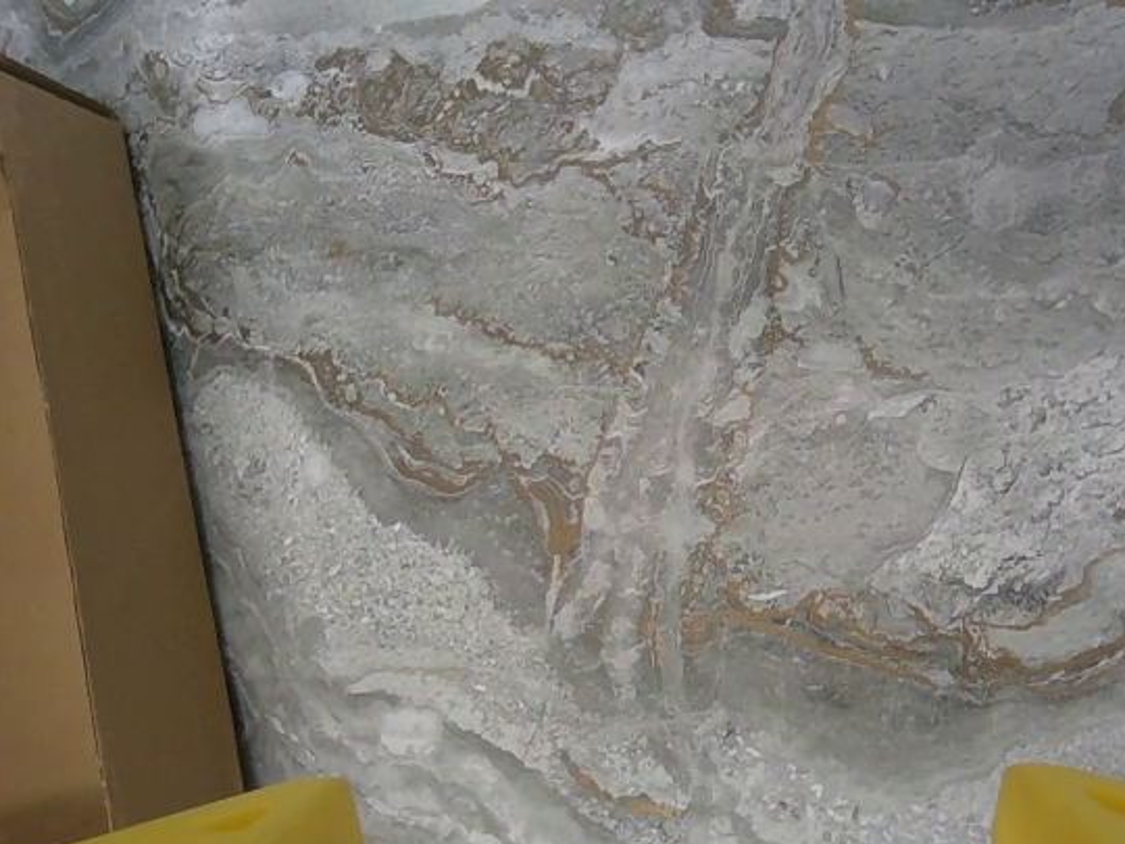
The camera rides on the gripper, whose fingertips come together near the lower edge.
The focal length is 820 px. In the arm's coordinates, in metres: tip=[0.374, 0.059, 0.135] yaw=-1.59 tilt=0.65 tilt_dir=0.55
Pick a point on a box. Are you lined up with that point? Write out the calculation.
Box: pixel (115, 728)
Going straight down, the gripper lands at: (855, 678)
Error right in the picture ≈ -0.212 m
Error up in the picture ≈ -0.016 m
Picture right, in the arm's axes = (cos(yaw), sin(yaw)) = (cos(-1.59), sin(-1.59)) = (-0.019, -1.000)
Picture up, in the arm's axes = (-sin(yaw), cos(yaw)) = (1.000, -0.019)
Move = error right × picture right + error up × picture up = -0.212 × (-0.019, -1.000) + (-0.016) × (1.000, -0.019) = (-0.012, 0.212) m
Target = tip + move = (0.374, 0.059) + (-0.012, 0.212) = (0.362, 0.271) m
Distance to move = √((-0.012)² + 0.212²) = 0.212 m
Lined up (within 0.02 m)? 0.212 ≥ 0.02, so no
